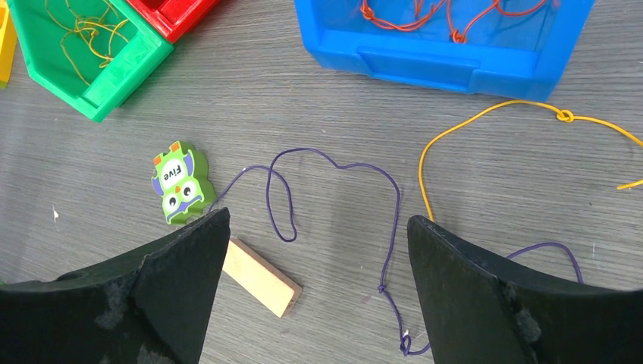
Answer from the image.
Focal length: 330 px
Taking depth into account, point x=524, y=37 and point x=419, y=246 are 181mm apart.
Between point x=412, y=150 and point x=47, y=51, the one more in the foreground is point x=412, y=150.
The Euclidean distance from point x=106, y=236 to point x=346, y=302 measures 280mm.
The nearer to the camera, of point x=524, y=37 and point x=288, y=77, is point x=524, y=37.
